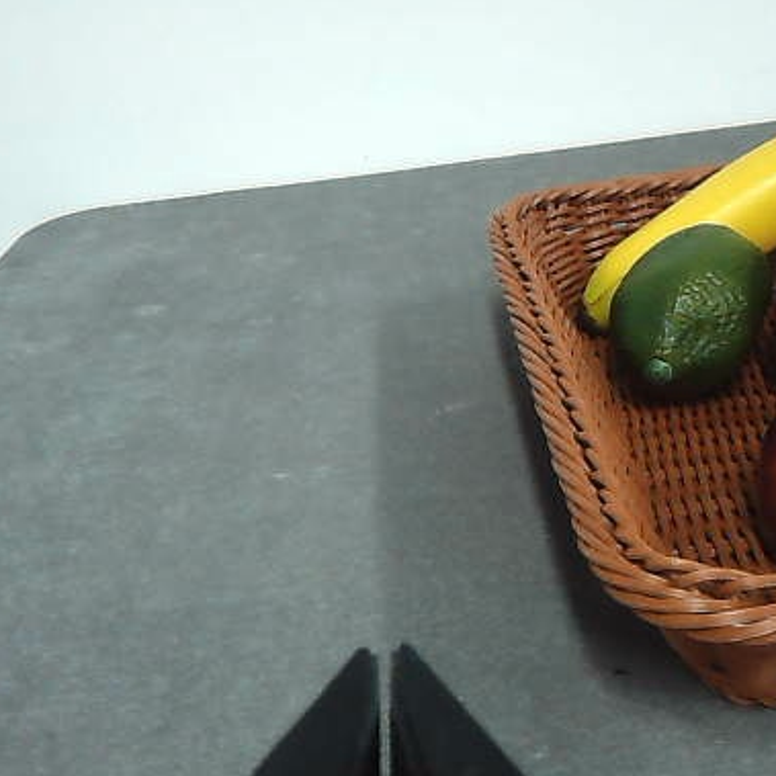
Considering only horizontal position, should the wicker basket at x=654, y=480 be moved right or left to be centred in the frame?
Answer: left
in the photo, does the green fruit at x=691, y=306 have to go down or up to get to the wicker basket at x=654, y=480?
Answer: down
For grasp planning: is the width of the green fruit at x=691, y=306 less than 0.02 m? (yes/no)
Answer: no
